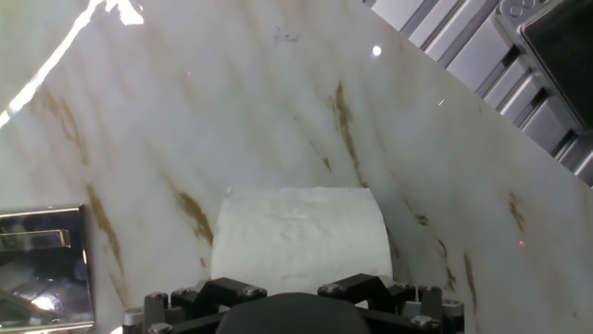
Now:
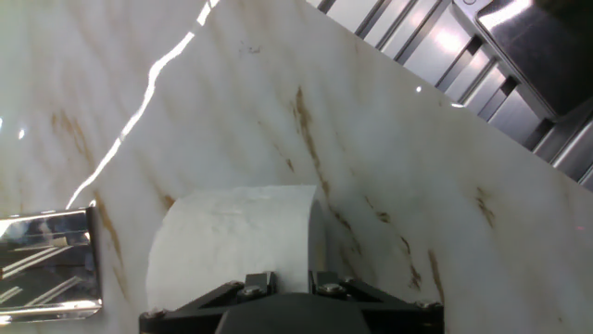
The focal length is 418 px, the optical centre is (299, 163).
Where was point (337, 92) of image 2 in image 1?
[379, 91]
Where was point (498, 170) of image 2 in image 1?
[529, 177]
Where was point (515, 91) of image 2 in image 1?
[546, 102]
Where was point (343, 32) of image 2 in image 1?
[388, 30]
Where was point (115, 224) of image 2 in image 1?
[115, 225]
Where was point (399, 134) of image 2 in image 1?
[440, 138]
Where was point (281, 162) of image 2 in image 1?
[316, 161]
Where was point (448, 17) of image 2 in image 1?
[489, 25]
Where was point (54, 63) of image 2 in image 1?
[35, 29]
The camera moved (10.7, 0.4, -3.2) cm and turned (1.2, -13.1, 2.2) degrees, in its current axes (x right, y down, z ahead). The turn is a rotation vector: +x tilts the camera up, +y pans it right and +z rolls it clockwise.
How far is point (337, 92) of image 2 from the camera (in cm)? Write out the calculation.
Match in image 1: (379, 91)
Lens distortion: small
With the camera's turn undone = (379, 91) rotated by (-1.2, 13.1, -2.2) degrees = (481, 90)
Parallax in x = 481 - 337 = 144 px
Pixels from centre = 481 - 299 = 182 px
Depth = (focal length · move right - pixels from centre · move ahead) / parallax = (418 · 10.7 - 182 · (-3.2)) / 144 = (4472.6 - (-582.4)) / 144 = 5055 / 144 = 35.1 cm
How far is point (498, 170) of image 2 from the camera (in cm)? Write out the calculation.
Match in image 1: (529, 177)
Lens distortion: small
With the camera's turn undone = (529, 177) rotated by (-1.2, 13.1, -2.2) degrees = (675, 177)
Parallax in x = 675 - 498 = 177 px
Pixels from centre = 675 - 299 = 376 px
Depth = (focal length · move right - pixels from centre · move ahead) / parallax = (418 · 10.7 - 376 · (-3.2)) / 177 = (4472.6 - (-1203.2)) / 177 = 5675.8 / 177 = 32.1 cm
